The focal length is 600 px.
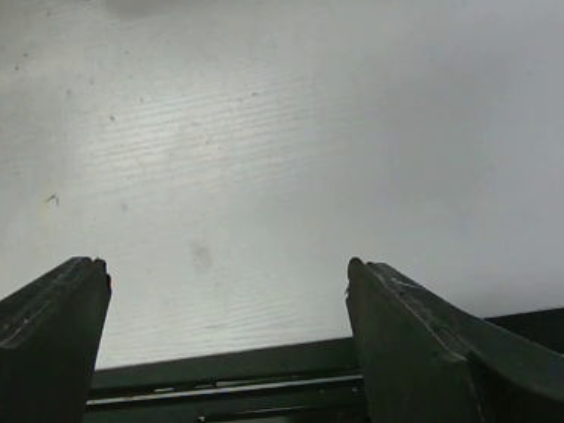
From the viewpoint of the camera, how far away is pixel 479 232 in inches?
13.28

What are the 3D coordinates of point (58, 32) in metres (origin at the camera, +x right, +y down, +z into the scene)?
(-0.138, -0.110, 0.354)

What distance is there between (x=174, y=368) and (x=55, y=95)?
0.179 m

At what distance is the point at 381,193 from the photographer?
34.1 cm

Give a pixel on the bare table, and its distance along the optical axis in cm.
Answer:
(227,268), 34.8 cm

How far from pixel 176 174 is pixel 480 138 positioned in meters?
0.172

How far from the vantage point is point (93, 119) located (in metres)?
0.353

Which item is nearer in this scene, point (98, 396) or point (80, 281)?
point (80, 281)

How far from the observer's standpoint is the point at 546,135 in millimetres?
333

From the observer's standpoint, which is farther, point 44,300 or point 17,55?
point 17,55

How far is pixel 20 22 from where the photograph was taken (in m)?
0.355

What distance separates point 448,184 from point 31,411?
0.280m

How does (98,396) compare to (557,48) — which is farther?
(98,396)

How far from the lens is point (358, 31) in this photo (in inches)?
13.36

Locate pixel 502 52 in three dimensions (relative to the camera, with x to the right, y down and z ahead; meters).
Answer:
(0.120, -0.087, 0.334)

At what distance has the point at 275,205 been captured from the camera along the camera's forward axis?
34.5 centimetres

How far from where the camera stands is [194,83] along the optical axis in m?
0.347

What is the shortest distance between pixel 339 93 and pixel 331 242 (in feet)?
0.274
